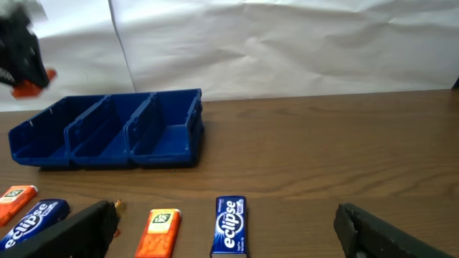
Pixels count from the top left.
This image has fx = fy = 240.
The picture puts the orange box at (155, 247) at a depth of 25.4 centimeters.
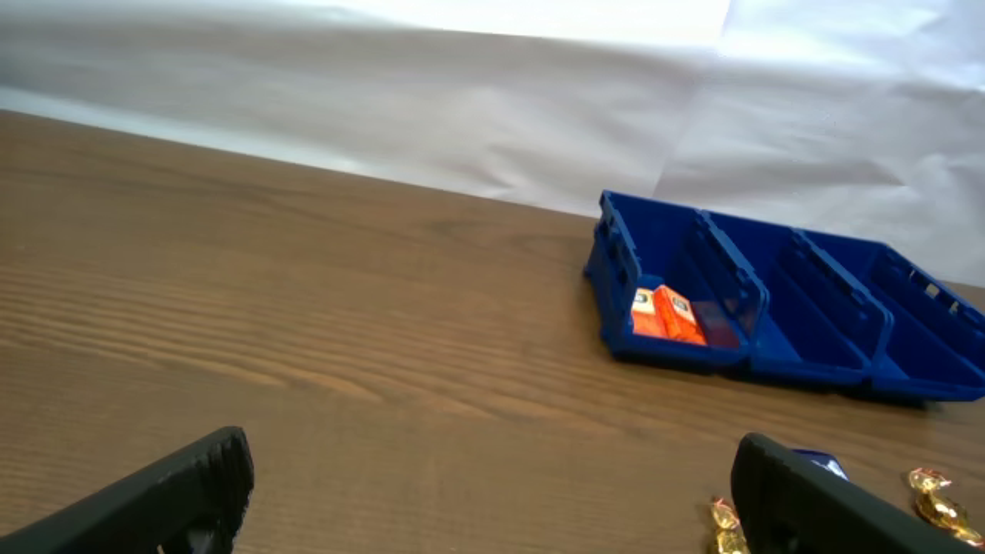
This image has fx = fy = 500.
The picture puts the blue plastic three-compartment tray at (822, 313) at a depth of 42.5 centimeters.
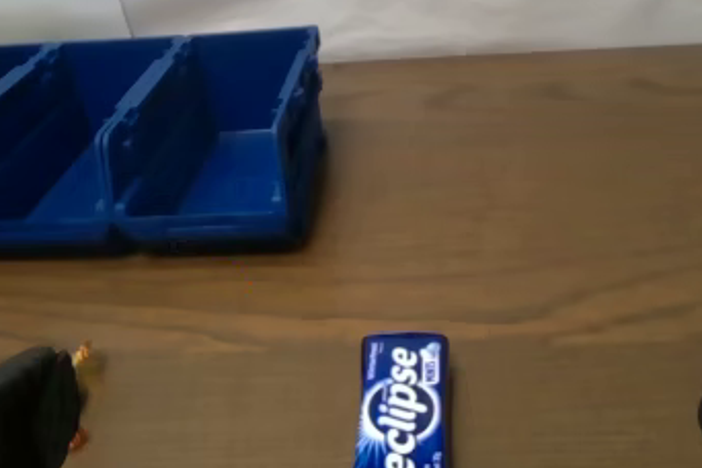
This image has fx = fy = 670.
The picture puts the blue pack at (403, 448) at a depth of 24.3 centimeters.
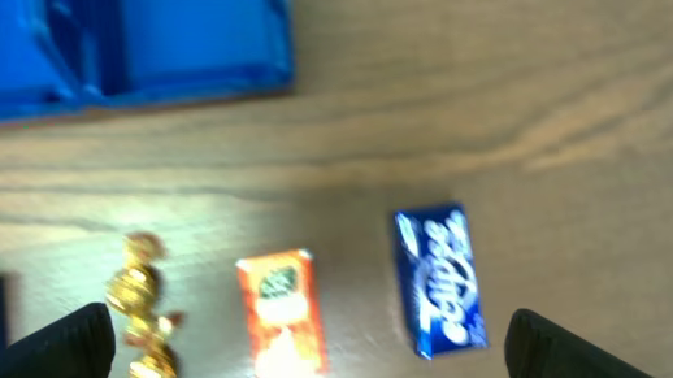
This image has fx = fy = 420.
The picture puts the small orange plastic mint box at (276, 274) at a depth of 22.1 centimeters.
